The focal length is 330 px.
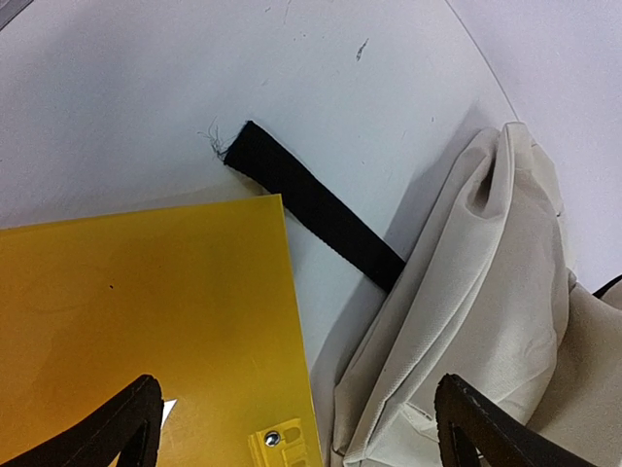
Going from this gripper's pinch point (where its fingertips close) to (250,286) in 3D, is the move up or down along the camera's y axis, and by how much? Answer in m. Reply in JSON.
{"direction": "up", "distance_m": 0.026}

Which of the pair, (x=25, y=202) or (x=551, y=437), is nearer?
(x=25, y=202)

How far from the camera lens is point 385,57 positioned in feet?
0.70

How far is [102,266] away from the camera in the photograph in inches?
4.29

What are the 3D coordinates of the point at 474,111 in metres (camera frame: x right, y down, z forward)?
(0.173, -0.117, 0.289)

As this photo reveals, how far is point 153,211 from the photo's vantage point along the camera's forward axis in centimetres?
12.2

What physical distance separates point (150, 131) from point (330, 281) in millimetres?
117

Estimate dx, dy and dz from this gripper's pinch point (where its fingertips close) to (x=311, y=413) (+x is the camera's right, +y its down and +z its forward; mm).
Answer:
(4, 45, 60)

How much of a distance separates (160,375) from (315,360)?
3.27 inches

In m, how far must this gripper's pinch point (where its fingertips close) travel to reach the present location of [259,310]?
0.06

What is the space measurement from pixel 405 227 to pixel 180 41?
0.17 meters

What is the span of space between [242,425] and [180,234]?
9.2 centimetres

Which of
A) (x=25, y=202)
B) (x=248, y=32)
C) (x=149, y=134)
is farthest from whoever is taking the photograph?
(x=248, y=32)

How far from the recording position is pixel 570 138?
14.97 inches

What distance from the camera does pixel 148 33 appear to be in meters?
0.12

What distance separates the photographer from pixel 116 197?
118 millimetres

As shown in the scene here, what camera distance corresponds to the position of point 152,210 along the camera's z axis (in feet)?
0.40

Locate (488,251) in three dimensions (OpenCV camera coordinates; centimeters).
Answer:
(10.3, 1.3, 16.4)

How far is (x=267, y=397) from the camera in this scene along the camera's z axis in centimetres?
14.3

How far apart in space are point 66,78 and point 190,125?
0.06 meters

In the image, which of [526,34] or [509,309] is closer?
[509,309]

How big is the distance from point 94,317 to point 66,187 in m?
0.05

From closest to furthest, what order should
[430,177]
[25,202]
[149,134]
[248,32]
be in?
[25,202]
[149,134]
[248,32]
[430,177]

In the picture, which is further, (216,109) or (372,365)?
(372,365)

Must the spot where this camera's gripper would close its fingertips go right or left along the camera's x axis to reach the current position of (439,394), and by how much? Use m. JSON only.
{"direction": "right", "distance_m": 0.044}

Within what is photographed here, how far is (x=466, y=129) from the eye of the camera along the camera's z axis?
274 millimetres

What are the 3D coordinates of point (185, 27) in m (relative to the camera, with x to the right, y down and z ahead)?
(-0.057, -0.097, 0.134)
